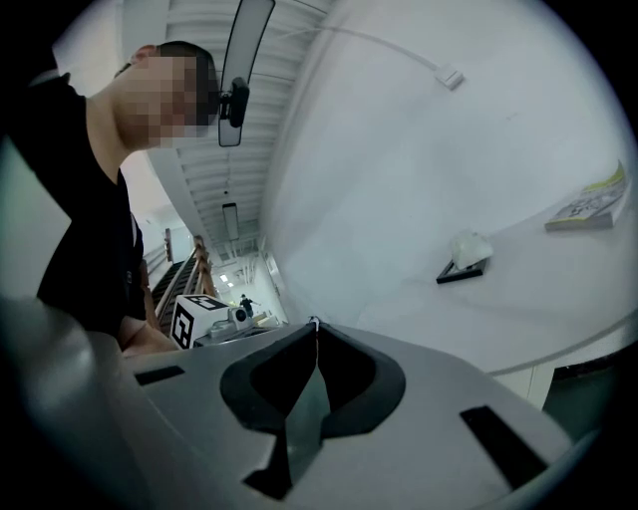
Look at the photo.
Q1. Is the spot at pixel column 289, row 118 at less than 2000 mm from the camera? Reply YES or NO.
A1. YES

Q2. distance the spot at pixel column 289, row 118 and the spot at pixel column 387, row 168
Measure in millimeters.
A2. 1237 mm or so.

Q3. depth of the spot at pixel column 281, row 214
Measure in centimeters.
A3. Roughly 198.3 cm from the viewpoint.

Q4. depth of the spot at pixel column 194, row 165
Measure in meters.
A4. That's 1.365 m.

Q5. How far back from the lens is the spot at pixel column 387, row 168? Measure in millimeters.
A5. Approximately 655 mm.

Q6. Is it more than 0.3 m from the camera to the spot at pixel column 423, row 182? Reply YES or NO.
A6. YES

